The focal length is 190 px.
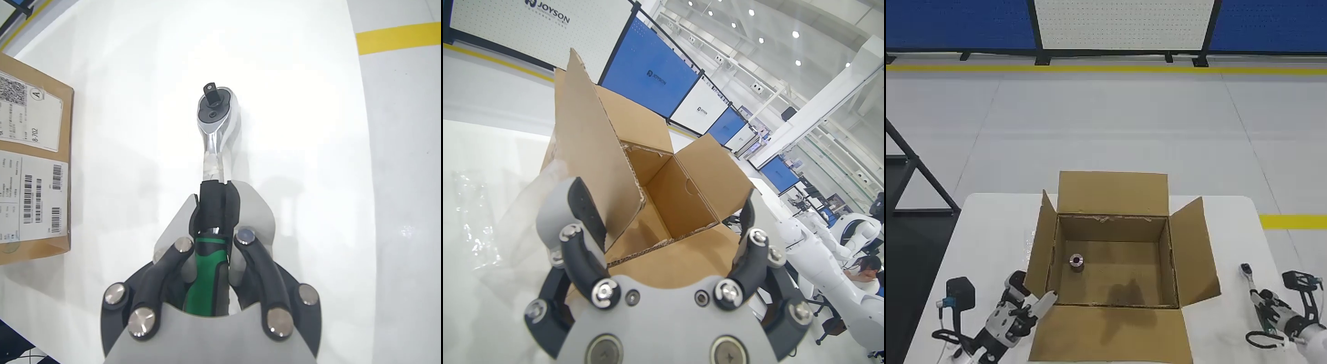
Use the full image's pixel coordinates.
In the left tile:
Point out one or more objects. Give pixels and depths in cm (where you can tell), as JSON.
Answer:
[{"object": "white table", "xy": [133, 98], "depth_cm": 22.7}, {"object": "ratchet wrench", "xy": [215, 111]}]

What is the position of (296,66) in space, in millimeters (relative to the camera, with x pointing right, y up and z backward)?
(64, 99, -162)

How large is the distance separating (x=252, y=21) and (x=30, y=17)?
301.2cm

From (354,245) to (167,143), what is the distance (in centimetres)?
19.3

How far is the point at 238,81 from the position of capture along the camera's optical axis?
7.08 inches

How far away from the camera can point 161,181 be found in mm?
204

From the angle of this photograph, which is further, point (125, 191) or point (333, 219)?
point (125, 191)

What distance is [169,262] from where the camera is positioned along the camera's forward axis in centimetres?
7.5

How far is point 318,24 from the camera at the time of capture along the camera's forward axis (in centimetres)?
15.7

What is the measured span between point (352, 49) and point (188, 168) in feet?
0.577

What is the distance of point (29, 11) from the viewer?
177.9cm

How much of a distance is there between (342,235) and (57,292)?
0.375m

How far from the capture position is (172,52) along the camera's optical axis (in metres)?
0.211

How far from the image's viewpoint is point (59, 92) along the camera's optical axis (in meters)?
0.247

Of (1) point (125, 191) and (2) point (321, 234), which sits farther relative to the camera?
(1) point (125, 191)

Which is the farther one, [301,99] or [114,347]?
[301,99]

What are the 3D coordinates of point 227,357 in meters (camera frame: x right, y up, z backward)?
(0.002, -0.059, -0.059)

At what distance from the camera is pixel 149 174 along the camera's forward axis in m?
0.210
